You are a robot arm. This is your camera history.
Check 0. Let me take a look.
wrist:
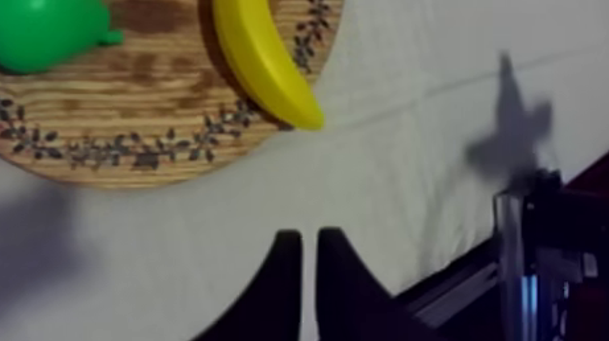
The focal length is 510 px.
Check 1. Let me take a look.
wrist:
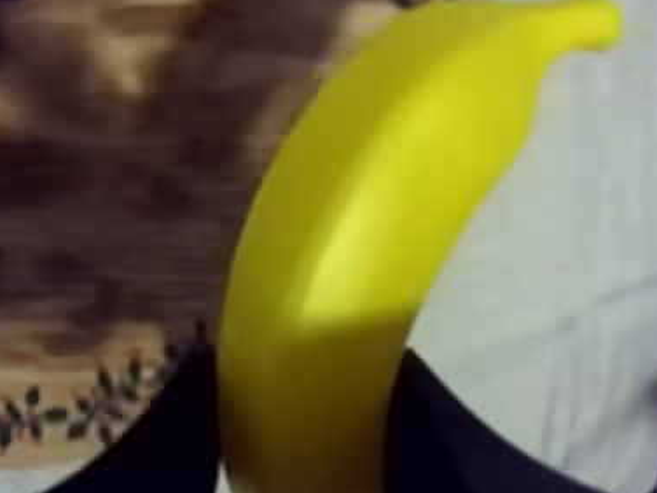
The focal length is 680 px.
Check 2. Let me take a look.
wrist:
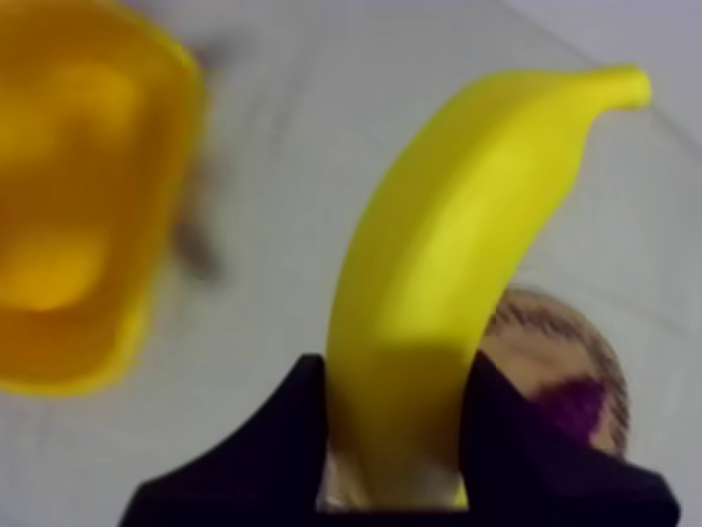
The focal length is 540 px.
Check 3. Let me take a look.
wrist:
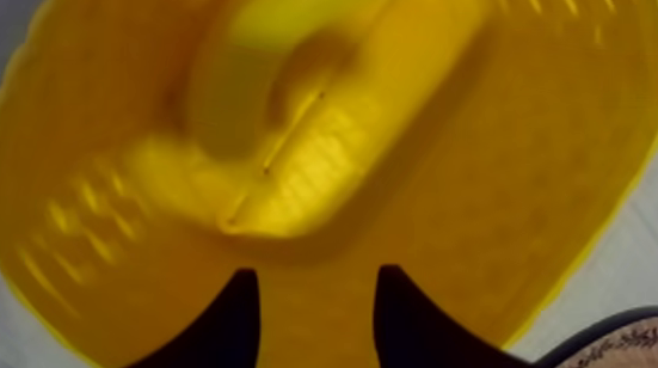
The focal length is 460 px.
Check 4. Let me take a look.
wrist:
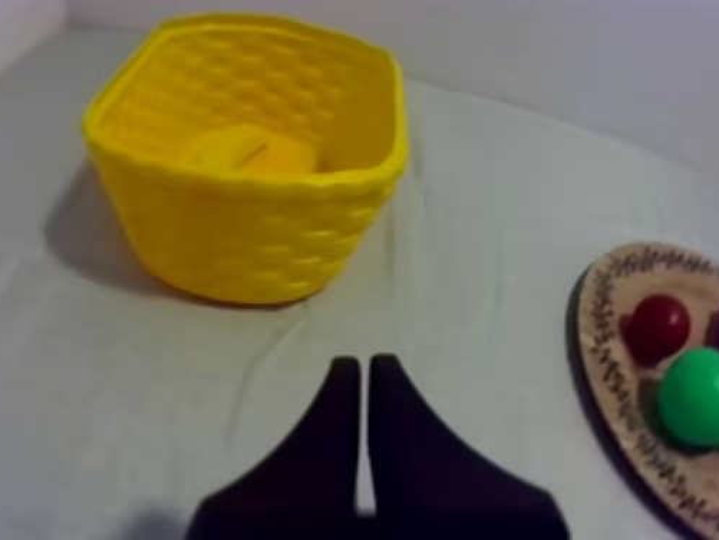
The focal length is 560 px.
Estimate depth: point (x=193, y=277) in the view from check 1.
About 220 mm.
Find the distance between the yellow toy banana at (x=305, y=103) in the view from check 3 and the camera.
The camera is 222 mm from the yellow toy banana at (x=305, y=103) in the view from check 3.
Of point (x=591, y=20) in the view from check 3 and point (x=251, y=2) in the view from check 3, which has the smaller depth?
Point (x=591, y=20) in the view from check 3 is closest.
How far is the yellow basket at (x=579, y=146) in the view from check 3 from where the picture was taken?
It's about 159 mm away.
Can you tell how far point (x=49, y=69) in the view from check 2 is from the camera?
It's about 346 mm away.
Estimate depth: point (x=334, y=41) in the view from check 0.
I'd estimate 405 mm.
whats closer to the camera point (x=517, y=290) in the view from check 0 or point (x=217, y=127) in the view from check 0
Point (x=217, y=127) in the view from check 0, I think.
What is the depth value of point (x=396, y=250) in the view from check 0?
439 mm.
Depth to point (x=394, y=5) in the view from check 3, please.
Somewhere near 216 mm.
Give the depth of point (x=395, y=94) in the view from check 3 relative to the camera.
Close to 225 mm.
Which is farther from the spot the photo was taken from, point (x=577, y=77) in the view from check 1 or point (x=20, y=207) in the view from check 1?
It would be point (x=577, y=77) in the view from check 1.
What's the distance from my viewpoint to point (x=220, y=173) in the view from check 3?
That's 220 mm.
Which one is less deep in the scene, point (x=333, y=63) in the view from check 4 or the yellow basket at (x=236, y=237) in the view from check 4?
The yellow basket at (x=236, y=237) in the view from check 4.
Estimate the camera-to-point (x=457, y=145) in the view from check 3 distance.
Roughly 212 mm from the viewpoint.
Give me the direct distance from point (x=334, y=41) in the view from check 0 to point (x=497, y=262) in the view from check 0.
Best guess: 297 mm.
